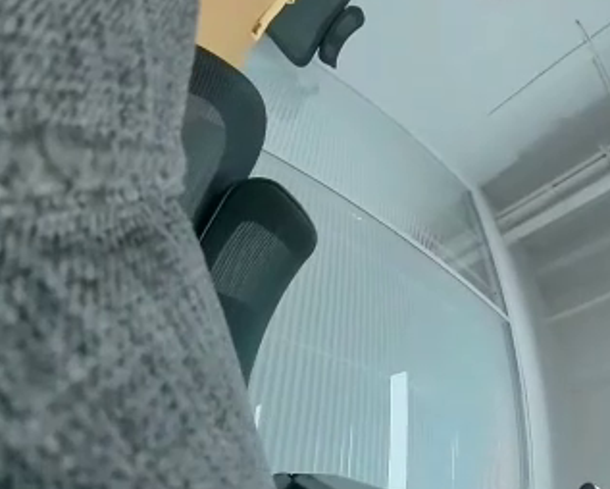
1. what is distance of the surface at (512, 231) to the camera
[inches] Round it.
76 inches
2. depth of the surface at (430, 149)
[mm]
1939 millimeters
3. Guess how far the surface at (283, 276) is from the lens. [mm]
388 millimeters
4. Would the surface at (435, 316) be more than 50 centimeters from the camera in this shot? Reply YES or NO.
YES
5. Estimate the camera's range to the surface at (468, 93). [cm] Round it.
172 centimeters
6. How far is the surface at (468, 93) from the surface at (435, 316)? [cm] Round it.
155 centimeters
